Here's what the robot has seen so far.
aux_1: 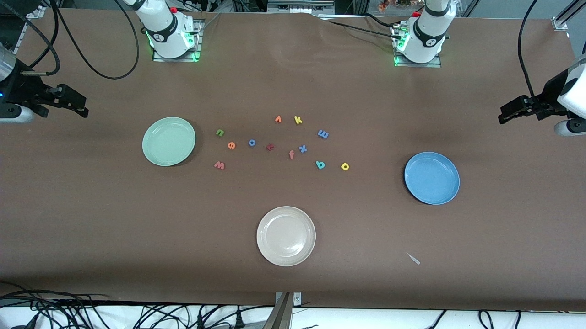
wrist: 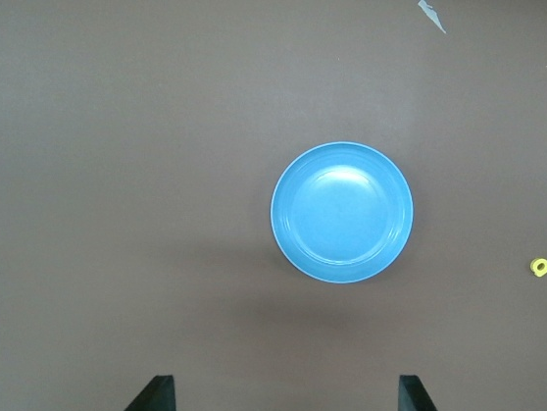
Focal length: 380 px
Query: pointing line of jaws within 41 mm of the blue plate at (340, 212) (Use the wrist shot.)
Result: No.
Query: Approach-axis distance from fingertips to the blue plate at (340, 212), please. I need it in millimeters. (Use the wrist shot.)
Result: Around 386 mm.
